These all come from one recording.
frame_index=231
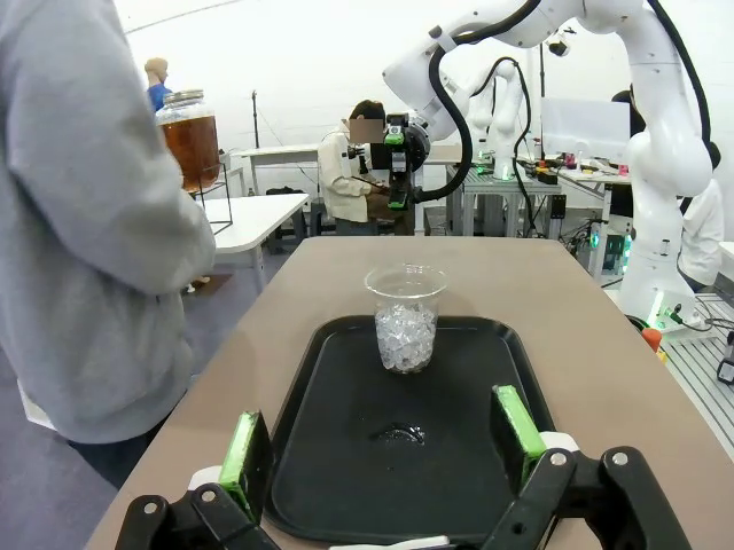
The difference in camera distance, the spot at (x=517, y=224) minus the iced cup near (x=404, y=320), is 192 centimeters.
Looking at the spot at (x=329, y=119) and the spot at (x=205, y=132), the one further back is the spot at (x=329, y=119).
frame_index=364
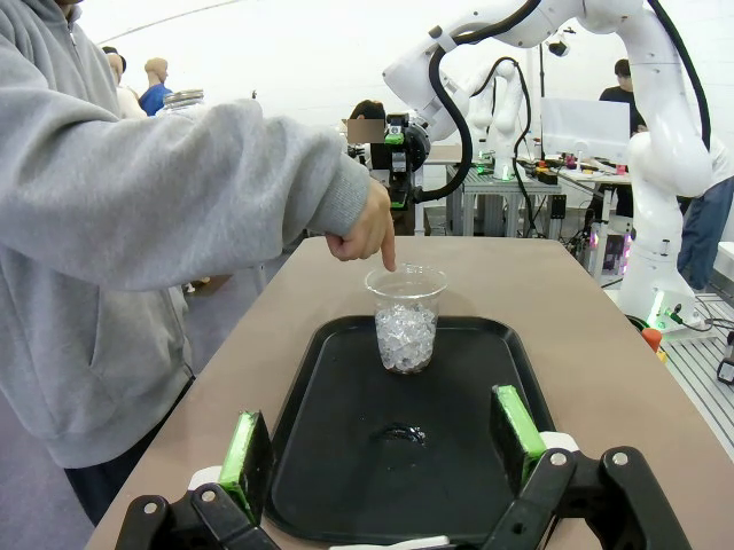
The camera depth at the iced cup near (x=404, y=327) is 43 centimeters.
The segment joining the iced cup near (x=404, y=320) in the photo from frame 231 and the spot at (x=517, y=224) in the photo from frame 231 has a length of 213 centimeters.
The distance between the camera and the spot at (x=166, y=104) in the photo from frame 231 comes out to 89 centimeters.
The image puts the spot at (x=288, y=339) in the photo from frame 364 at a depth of 55 centimeters.
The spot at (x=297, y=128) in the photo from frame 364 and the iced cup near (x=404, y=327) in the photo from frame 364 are 22 centimeters apart.
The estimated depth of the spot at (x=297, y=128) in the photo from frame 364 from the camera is 33 centimeters.
